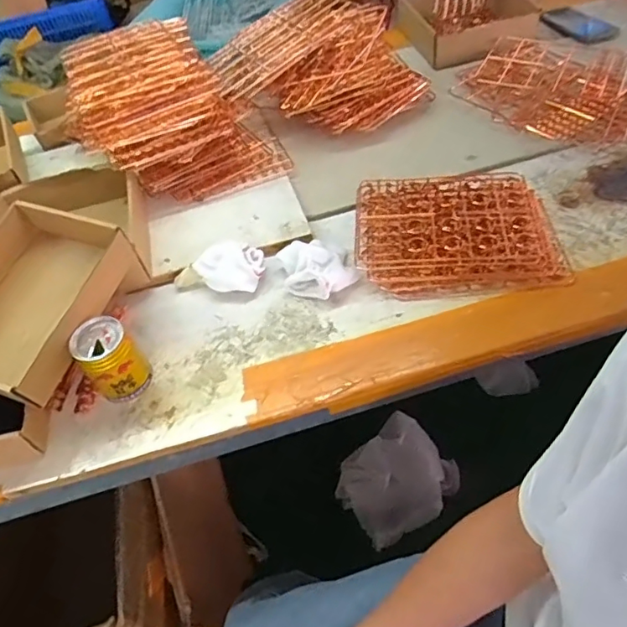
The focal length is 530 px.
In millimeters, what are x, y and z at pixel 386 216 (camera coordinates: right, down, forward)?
(97, -130, 714)

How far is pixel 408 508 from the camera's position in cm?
106.7

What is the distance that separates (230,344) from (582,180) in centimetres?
53.8

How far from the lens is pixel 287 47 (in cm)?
81.6

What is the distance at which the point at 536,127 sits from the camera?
80.1 cm

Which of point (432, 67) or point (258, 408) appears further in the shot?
point (432, 67)

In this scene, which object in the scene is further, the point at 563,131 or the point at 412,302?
the point at 563,131

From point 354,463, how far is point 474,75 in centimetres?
77.7

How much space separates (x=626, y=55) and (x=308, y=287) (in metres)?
0.648

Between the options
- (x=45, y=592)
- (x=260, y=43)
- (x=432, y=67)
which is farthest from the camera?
(x=432, y=67)

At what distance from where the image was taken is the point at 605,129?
778 mm

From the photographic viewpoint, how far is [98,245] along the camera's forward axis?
69.9cm

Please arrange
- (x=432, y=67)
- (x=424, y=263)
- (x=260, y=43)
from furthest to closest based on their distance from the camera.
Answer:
(x=432, y=67) > (x=260, y=43) > (x=424, y=263)

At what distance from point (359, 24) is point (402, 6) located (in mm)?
228

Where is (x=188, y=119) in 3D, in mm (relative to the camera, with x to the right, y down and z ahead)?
(-170, -263, 720)

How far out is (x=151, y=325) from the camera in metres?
0.694

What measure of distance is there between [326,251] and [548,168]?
0.354 m

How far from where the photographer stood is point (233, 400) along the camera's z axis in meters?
0.607

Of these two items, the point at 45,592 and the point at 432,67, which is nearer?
the point at 45,592

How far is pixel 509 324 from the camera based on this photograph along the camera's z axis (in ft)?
2.051

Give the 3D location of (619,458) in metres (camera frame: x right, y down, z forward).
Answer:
(0.171, 0.081, 0.298)

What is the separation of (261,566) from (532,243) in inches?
32.44

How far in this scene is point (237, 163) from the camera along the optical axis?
823 mm
